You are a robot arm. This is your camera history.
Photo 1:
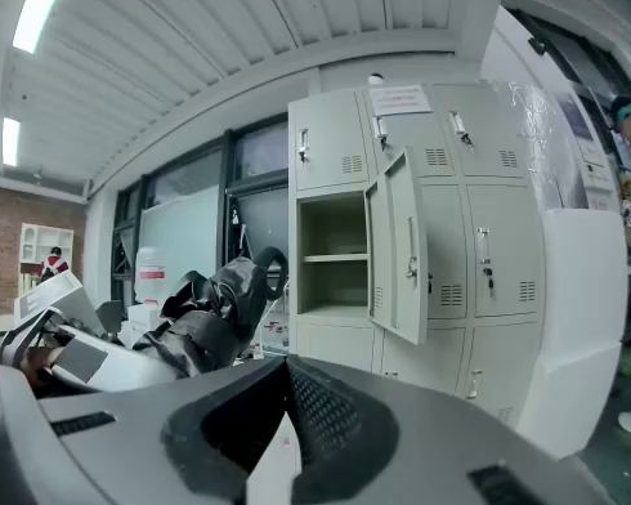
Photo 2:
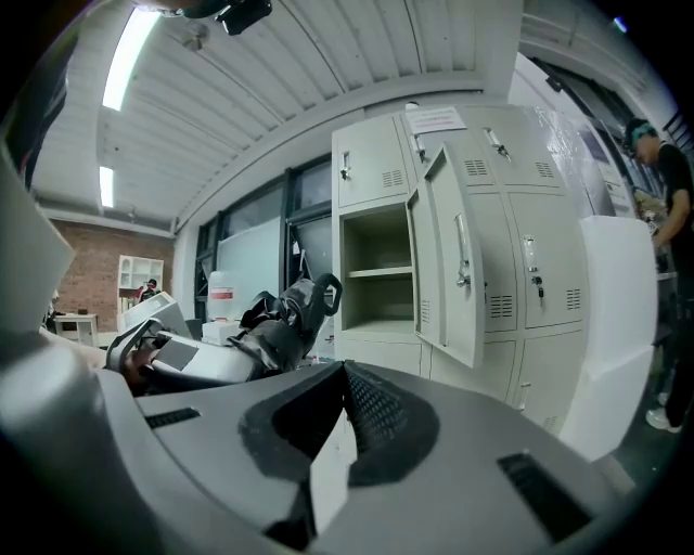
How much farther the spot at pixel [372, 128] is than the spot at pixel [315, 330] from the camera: 1.2 ft.
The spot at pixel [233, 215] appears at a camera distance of 7.5 ft.
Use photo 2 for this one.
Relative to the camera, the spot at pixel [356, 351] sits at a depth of 1.7 ft.
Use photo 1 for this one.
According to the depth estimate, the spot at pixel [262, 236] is 5.2 ft from the camera.
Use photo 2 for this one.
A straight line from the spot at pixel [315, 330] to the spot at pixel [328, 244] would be 4.4 ft long.
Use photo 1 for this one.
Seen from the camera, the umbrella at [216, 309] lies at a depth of 0.5 ft.
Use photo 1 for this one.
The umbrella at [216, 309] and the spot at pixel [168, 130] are 8.2 ft apart.
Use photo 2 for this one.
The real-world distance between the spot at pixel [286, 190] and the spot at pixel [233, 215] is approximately 4.5 ft.
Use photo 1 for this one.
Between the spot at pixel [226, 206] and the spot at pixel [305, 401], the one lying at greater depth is the spot at pixel [226, 206].
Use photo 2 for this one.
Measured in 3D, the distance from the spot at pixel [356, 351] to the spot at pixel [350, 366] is 1.5 ft.
